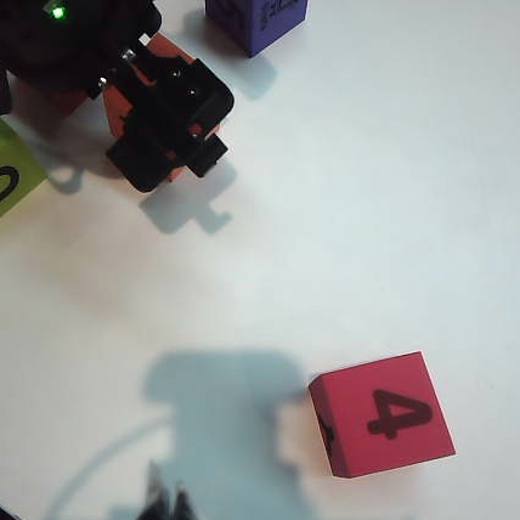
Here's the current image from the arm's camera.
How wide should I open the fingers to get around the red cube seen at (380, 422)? 6.0 centimeters.
